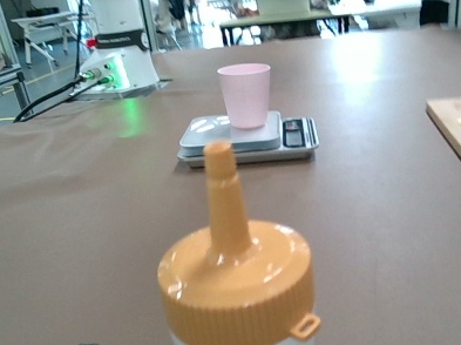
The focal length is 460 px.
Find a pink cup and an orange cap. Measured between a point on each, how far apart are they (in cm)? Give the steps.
Pink cup: pixel (245, 83), depth ≈ 63.3 cm
Orange cap: pixel (237, 289), depth ≈ 13.5 cm
Offset across the image ≈ 18.1 cm
Depth offset = 63.3 - 13.5 = 49.8 cm
Total distance = sqrt(offset across the image^2 + depth offset^2) = sqrt(18.1^2 + 49.8^2) = 53.0 cm
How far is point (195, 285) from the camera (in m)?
0.137
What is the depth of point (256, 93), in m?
0.648
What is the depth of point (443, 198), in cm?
50.3
